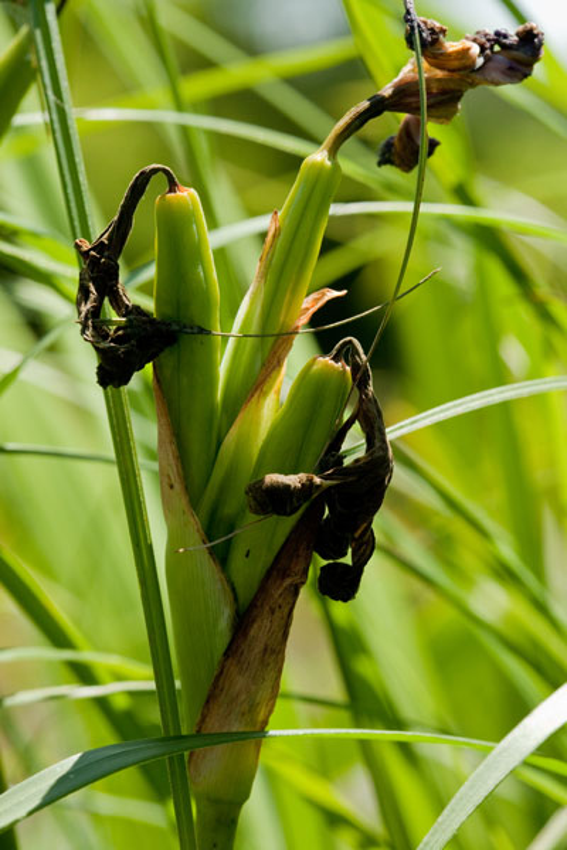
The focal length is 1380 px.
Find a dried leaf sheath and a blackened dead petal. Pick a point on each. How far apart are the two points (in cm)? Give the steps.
Dried leaf sheath: at (190, 581), depth: about 24.1 cm
Blackened dead petal: at (340, 488), depth: about 23.3 cm
Gap in the image plane: about 3.1 cm
Depth gap = 24.1 - 23.3 = 0.8 cm
Total distance = sqrt(gap in the image plane^2 + depth gap^2) = sqrt(3.1^2 + 0.8^2) = 3.2 cm
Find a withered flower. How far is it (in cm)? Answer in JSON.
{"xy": [452, 80], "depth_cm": 25.4}
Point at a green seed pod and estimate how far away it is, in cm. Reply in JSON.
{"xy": [189, 352], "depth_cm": 24.0}
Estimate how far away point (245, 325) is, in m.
0.244
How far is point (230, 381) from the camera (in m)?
0.246
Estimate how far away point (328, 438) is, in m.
0.238
